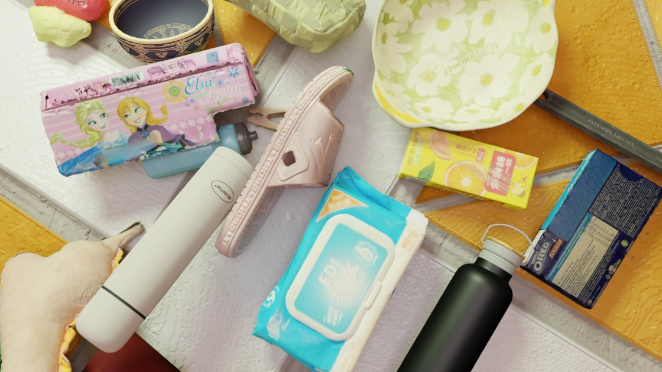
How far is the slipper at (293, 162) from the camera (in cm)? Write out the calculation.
Edge pixels: (341, 66), (233, 257)
Physical span parallel to the image plane: about 23.3 cm
Apparent span = sqrt((341 - 233)^2 + (257 - 66)^2) = 219 px
Focal length: about 540 px
Distance = focal length * physical span / apparent span = 540 * 23.3 / 219 = 57.5 cm
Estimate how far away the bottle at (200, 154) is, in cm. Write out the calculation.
Edge pixels: (143, 167), (256, 133)
Physical span parallel to the image plane: about 13.4 cm
Apparent span = sqrt((256 - 143)^2 + (167 - 133)^2) = 118 px
Distance = focal length * physical span / apparent span = 540 * 13.4 / 118 = 61.3 cm
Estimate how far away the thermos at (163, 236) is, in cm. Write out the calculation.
Edge pixels: (241, 156), (91, 343)
Physical span parallel to the image plane: about 23.7 cm
Apparent span = sqrt((241 - 91)^2 + (343 - 156)^2) = 240 px
Distance = focal length * physical span / apparent span = 540 * 23.7 / 240 = 53.3 cm
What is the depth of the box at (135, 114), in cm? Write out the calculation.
Edge pixels: (46, 137), (258, 84)
Physical span parallel to the image plane: about 23.7 cm
Apparent span = sqrt((258 - 46)^2 + (137 - 84)^2) = 219 px
Distance = focal length * physical span / apparent span = 540 * 23.7 / 219 = 58.4 cm
